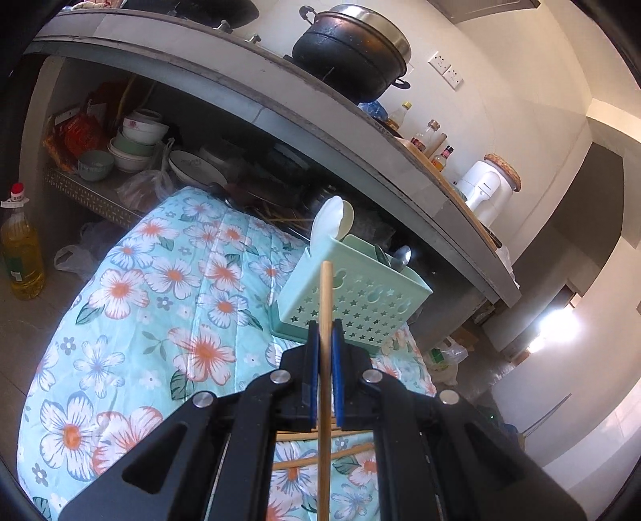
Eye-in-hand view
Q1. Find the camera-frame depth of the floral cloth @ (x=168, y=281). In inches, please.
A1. That's 9.2 inches.

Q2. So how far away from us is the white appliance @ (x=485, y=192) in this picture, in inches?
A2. I'd say 29.4 inches.

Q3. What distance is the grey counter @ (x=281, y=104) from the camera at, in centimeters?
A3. Looks like 30.0 centimeters.

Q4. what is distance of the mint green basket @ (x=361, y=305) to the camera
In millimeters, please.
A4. Maybe 300 millimeters.

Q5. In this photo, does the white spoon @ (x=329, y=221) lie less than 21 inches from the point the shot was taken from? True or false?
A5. True.

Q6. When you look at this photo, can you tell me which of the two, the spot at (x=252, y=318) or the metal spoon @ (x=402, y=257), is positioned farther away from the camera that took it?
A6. The metal spoon @ (x=402, y=257) is deeper.

